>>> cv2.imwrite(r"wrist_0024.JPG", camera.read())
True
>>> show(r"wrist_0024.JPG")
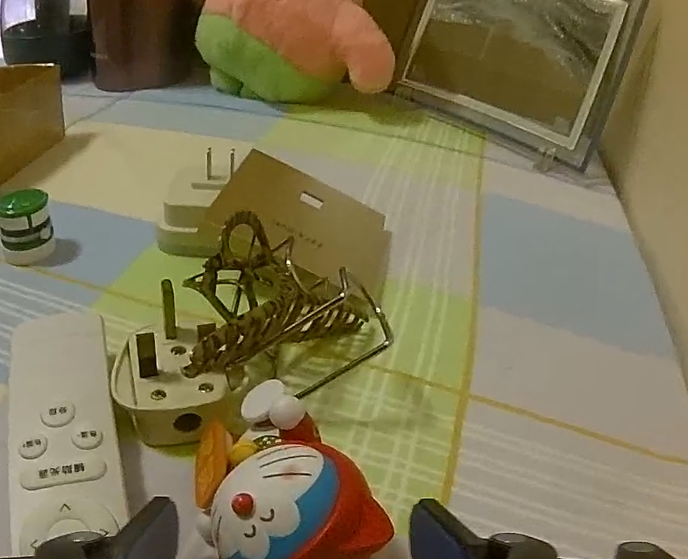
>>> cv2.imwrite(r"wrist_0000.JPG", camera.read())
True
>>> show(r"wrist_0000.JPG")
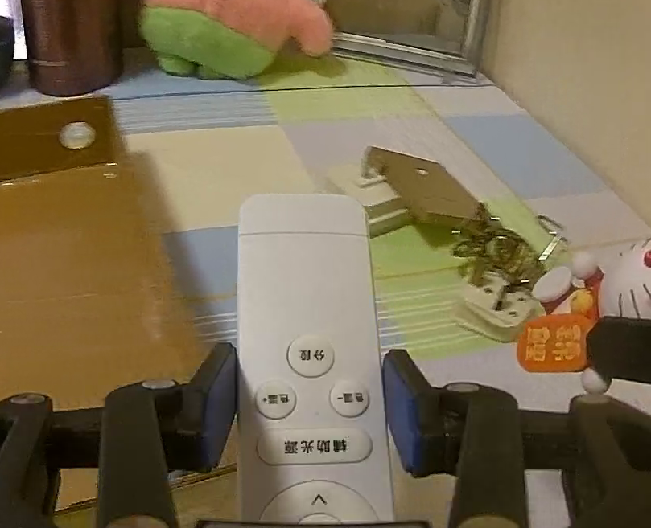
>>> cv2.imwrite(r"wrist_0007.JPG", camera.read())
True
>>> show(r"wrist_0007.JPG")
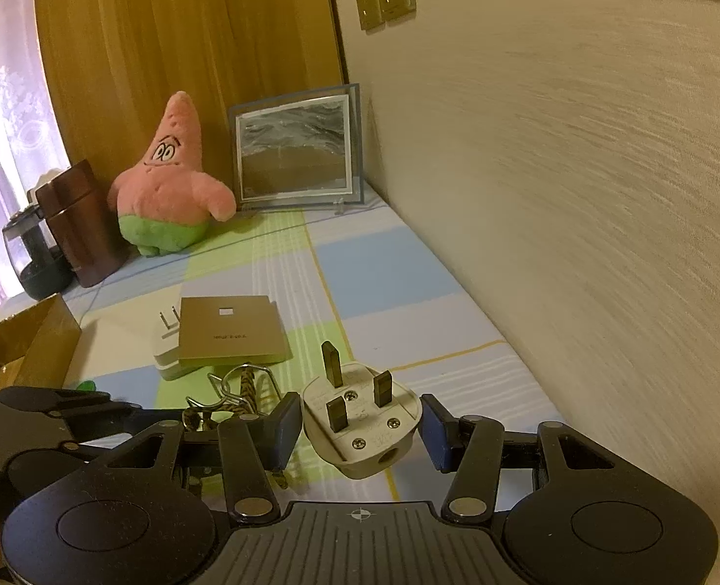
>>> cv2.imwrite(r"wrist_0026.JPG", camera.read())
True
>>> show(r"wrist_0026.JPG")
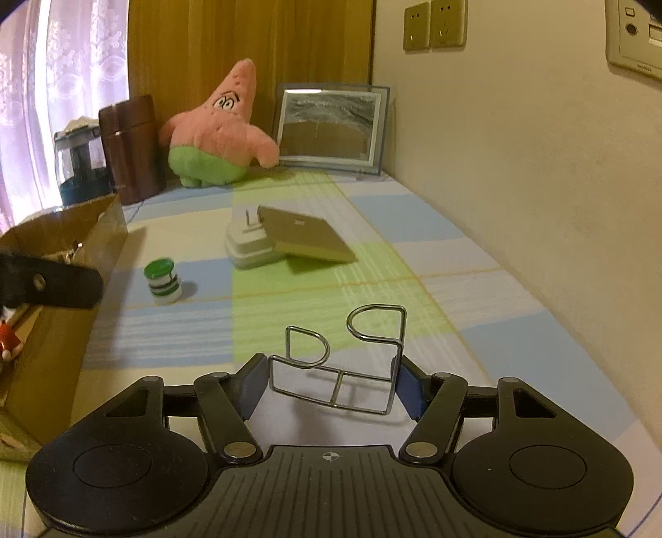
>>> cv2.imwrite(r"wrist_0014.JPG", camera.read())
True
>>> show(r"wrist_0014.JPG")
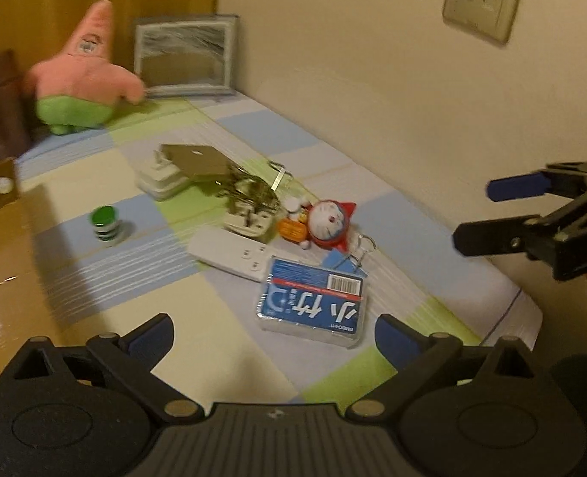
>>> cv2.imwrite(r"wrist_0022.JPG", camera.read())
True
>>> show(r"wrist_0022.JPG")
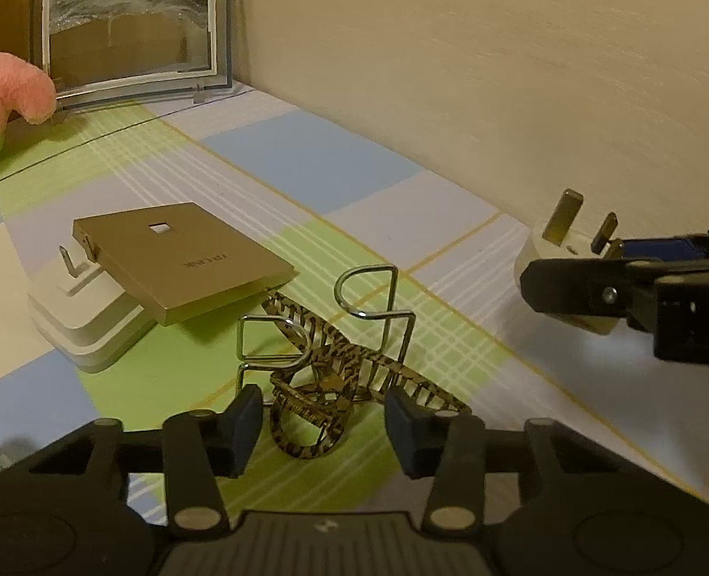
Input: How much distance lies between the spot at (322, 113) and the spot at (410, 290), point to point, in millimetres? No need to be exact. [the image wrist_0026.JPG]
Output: 409
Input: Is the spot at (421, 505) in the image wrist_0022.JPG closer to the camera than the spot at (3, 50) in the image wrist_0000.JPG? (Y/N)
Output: Y
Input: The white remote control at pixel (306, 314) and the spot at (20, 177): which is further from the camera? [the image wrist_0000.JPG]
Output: spot at (20, 177)
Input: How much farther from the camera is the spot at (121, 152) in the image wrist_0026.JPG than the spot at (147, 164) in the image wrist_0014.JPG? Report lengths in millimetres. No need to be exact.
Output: 60
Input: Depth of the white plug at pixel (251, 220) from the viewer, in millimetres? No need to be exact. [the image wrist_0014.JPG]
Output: 322
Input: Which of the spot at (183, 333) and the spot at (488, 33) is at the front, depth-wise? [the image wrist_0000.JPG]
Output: spot at (183, 333)
